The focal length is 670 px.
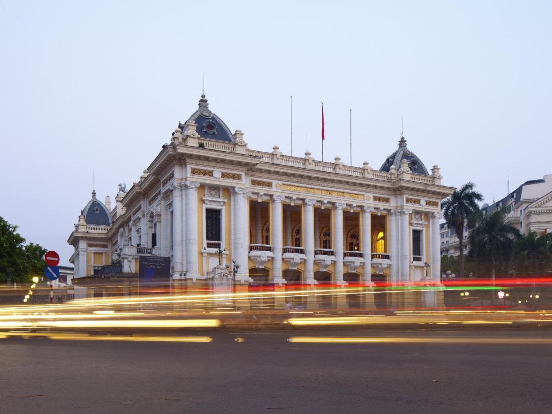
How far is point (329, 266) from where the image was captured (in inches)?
1880

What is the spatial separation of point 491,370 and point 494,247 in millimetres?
51031

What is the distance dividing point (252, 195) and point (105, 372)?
3381cm

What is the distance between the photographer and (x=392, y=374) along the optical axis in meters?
10.5

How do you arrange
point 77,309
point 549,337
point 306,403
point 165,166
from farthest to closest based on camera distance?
point 165,166, point 77,309, point 549,337, point 306,403

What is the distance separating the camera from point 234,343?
17812mm

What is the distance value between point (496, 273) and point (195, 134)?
32543 mm

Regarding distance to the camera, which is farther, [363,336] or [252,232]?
[252,232]

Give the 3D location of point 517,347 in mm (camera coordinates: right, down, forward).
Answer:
(5712, 3331, 15783)

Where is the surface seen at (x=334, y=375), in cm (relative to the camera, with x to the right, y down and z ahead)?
(91, 260, 1028)

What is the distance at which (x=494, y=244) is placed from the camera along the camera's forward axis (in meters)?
59.5

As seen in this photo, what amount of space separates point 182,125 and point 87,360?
34437 millimetres

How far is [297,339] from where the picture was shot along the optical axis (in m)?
19.7

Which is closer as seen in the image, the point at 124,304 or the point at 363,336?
the point at 363,336

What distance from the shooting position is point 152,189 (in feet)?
157

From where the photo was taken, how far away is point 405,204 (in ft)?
165

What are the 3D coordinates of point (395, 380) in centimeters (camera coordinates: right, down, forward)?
(173, 252, 967)

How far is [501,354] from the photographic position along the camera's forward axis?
13.9 metres

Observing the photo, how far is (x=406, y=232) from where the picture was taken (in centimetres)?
5028

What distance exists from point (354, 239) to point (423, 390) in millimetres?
45916

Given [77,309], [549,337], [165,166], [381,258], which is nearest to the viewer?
[549,337]

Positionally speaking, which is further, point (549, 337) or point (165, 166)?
point (165, 166)

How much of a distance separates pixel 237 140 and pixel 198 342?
25.9m
